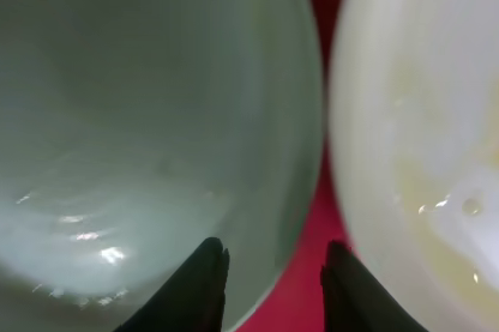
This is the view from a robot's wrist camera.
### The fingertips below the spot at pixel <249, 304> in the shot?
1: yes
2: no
2: no

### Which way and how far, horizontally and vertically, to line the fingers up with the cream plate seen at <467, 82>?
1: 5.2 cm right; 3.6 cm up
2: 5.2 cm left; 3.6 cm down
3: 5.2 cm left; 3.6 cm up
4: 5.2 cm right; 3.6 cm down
1: 5.2 cm right; 3.6 cm up

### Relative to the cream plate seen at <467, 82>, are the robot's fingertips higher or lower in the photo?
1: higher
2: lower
2: lower

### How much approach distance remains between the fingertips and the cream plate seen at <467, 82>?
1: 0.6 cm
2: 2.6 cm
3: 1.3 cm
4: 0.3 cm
2: 2.6 cm

